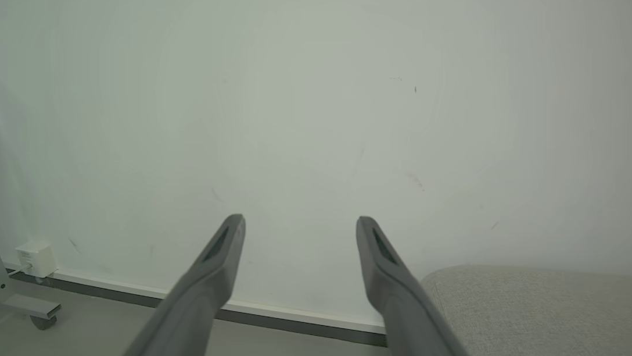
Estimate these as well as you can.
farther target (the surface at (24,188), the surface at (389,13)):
The surface at (24,188).
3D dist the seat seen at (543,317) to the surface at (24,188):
1.155 metres.
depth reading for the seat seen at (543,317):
0.311 metres.
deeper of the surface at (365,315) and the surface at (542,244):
The surface at (365,315).
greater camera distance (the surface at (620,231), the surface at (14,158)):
The surface at (14,158).
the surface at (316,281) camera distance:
0.657 metres.
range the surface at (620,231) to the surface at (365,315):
0.524 metres.
